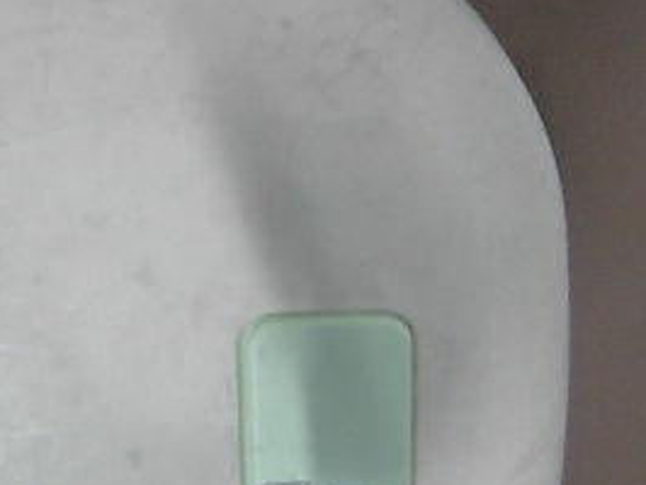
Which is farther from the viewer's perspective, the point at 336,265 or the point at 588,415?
the point at 588,415

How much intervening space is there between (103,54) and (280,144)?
0.03m

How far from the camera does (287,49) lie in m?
0.16

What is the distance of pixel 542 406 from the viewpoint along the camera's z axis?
0.588 feet

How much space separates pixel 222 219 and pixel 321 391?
0.099ft

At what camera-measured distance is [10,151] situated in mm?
160

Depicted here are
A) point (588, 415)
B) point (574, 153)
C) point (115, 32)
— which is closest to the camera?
point (115, 32)

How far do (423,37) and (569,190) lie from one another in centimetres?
20.1

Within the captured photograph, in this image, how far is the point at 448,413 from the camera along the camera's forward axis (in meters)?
0.17

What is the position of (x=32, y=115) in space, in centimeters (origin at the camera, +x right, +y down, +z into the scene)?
(-4.2, -1.8, 15.9)

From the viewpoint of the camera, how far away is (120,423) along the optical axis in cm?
17.2

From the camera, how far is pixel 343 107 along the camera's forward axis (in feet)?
0.53

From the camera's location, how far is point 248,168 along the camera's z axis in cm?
16.2

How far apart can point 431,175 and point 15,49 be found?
6.3cm

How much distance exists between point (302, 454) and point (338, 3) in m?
0.07

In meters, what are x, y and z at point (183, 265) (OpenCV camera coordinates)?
(-0.021, 0.003, 0.165)

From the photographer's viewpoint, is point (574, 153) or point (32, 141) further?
point (574, 153)

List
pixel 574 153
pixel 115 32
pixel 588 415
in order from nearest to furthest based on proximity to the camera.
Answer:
pixel 115 32
pixel 574 153
pixel 588 415

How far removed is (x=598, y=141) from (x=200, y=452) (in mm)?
212

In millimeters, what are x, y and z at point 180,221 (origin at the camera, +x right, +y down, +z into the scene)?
(-21, -3, 163)

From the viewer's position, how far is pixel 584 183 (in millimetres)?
353

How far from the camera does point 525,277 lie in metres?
0.17

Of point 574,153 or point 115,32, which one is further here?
point 574,153
